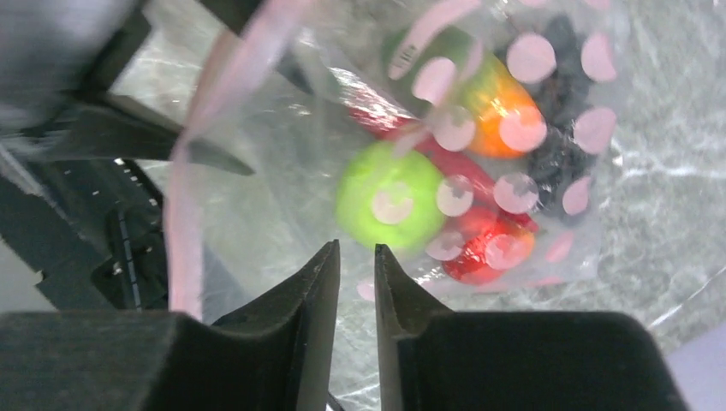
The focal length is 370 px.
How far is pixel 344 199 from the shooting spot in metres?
0.22

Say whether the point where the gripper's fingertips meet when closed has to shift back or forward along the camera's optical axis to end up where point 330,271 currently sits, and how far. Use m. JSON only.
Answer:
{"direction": "back", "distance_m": 0.035}

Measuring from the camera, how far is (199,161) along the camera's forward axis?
0.572 feet

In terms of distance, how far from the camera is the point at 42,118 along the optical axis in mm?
108

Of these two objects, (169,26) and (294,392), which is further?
(169,26)

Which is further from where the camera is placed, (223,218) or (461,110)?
(223,218)

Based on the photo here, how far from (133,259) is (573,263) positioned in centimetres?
36.1

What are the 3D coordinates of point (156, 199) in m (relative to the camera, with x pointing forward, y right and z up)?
(0.290, -0.168, 0.004)

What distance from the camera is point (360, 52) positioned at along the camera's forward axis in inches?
10.76

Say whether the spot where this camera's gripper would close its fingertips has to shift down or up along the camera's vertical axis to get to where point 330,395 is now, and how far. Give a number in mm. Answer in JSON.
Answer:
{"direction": "down", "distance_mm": 156}

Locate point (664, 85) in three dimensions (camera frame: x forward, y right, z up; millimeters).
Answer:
(290, 233, 94)

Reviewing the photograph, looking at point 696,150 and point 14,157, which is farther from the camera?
point 696,150

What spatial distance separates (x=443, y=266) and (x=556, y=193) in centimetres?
9.0

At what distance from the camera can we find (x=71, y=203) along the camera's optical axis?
284 millimetres

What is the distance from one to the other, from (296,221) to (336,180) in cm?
4.7

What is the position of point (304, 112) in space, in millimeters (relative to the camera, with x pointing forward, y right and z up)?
(281, -49, 69)

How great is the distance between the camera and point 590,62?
20.0 centimetres

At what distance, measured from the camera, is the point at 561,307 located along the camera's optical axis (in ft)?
1.09

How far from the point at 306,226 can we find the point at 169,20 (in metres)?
0.18

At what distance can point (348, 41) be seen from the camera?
27.1cm

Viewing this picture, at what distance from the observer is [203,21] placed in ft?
0.86

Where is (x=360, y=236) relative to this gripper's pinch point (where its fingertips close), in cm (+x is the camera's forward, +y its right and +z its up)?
(7.5, 0.0, -0.1)

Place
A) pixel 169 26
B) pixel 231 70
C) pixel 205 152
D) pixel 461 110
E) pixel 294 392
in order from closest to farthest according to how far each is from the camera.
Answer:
1. pixel 294 392
2. pixel 231 70
3. pixel 205 152
4. pixel 461 110
5. pixel 169 26

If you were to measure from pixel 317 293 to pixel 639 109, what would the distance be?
32.0 cm

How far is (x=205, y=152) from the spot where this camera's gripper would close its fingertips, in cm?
8.8

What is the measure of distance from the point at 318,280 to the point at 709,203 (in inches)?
14.73

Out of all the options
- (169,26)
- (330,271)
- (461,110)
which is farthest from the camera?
(169,26)
